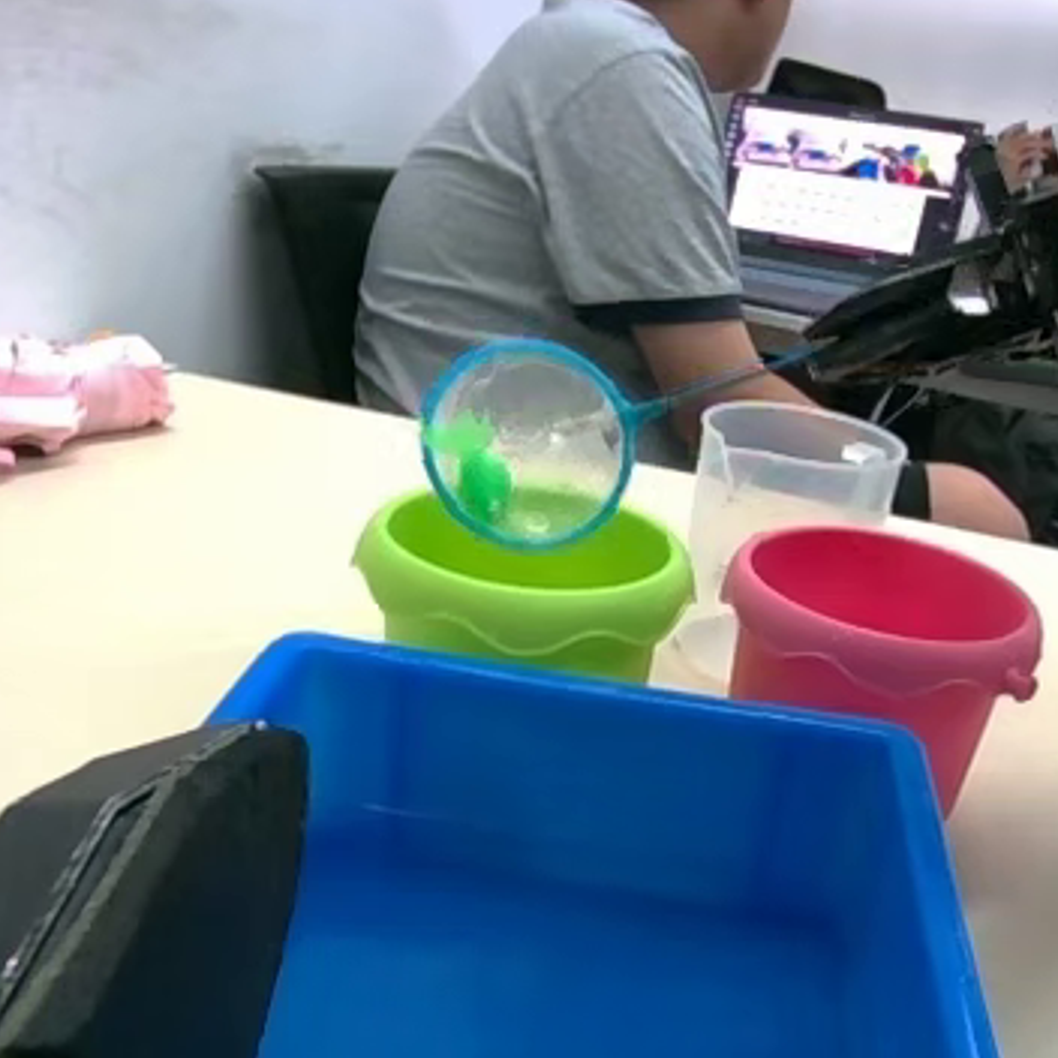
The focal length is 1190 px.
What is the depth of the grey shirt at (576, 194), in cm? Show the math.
Actual span ~ 28.7 cm
Opposite edges: (383, 209), (722, 183)
Span in pixels = sqrt((722 - 383)**2 + (209 - 183)**2) = 340 px
Depth = focal length * actual span / span in pixels = 1190 * 28.7 / 340 = 100.5 cm
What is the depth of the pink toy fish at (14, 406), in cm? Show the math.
Actual span ~ 6.1 cm
Opposite edges: (1, 342), (23, 451)
Span in pixels = sqrt((23 - 1)**2 + (451 - 342)**2) = 111 px
Depth = focal length * actual span / span in pixels = 1190 * 6.1 / 111 = 65.4 cm
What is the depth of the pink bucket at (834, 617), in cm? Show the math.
Actual span ~ 9.8 cm
Opposite edges: (733, 562), (994, 705)
Span in pixels = sqrt((994 - 733)**2 + (705 - 562)**2) = 298 px
Depth = focal length * actual span / span in pixels = 1190 * 9.8 / 298 = 39.1 cm
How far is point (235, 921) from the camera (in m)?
0.081
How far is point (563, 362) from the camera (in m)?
0.399
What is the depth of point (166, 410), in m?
0.748
